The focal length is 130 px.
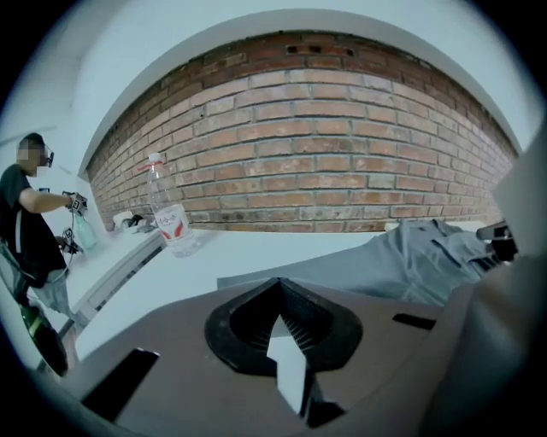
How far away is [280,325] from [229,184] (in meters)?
0.449

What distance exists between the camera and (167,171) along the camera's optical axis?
1.515 feet

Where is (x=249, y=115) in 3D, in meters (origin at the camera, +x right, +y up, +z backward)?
(-0.083, 0.329, -0.347)

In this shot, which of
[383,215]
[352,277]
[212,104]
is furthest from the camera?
[383,215]

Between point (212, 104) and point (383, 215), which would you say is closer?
point (212, 104)

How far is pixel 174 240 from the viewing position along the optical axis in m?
0.317

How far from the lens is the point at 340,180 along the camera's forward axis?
397 millimetres

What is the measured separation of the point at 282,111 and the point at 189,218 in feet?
1.938

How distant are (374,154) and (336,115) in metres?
0.178

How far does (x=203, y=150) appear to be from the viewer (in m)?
0.411

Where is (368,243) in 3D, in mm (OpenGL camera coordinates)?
(259, -74, -310)

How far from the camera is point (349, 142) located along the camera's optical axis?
342mm

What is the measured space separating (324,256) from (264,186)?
296mm

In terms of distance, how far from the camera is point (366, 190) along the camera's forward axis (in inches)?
15.58

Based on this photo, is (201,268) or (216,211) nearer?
(201,268)

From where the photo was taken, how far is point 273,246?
377 mm

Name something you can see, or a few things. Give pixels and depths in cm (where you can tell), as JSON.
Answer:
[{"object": "sleeve", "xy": [359, 265], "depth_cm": 26.0}, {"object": "person", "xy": [30, 222]}]

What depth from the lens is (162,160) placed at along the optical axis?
17.42 inches
